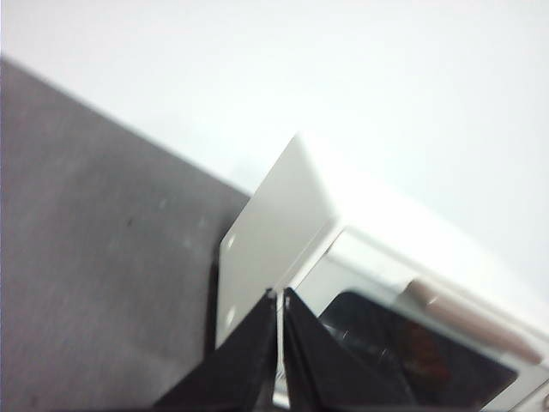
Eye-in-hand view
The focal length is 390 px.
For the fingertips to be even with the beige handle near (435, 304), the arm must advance 12.0 centimeters.
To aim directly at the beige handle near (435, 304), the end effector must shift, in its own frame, down.
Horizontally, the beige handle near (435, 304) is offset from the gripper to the right.
